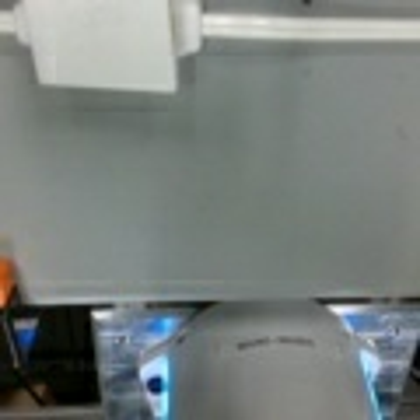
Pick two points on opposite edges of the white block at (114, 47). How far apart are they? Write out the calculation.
Real span ≈ 4.2 cm
Edges: (29, 47), (169, 47)
Apparent span = 169 − 29 = 140 px
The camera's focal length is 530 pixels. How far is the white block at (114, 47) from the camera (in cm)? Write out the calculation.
Distance = focal length × real span / apparent span = 530 × 4.2 / 140 = 15.9 cm
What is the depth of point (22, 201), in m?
0.214
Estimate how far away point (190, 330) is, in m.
0.390
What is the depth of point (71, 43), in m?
0.160
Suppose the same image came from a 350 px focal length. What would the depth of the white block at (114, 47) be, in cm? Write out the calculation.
Distance = focal length × real span / apparent span = 350 × 4.2 / 140 = 10.5 cm
